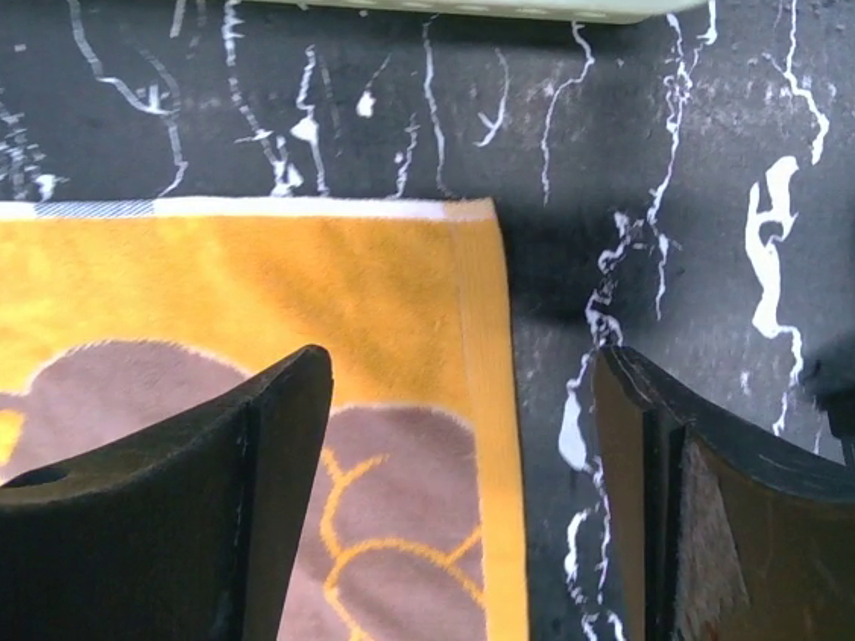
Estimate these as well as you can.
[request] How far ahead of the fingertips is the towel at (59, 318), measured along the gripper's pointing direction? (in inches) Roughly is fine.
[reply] It's 2 inches.
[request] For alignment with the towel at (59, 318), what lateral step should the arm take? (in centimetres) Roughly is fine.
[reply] About 15 centimetres to the left.
